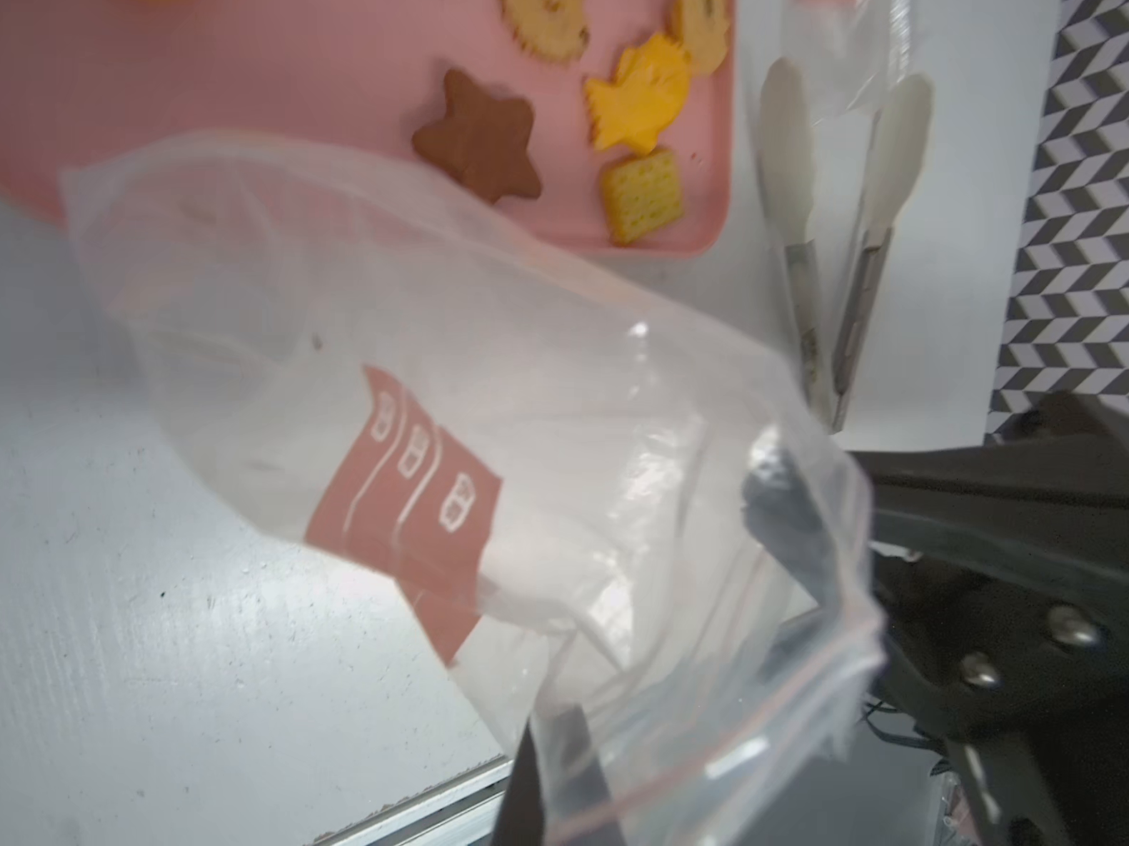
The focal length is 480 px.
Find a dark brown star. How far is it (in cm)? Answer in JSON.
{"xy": [473, 142], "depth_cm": 20.3}
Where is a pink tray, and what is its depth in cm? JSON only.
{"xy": [50, 76], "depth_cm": 14.6}
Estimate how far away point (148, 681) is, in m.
0.185
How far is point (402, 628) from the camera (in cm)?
23.5
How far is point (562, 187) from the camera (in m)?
0.240
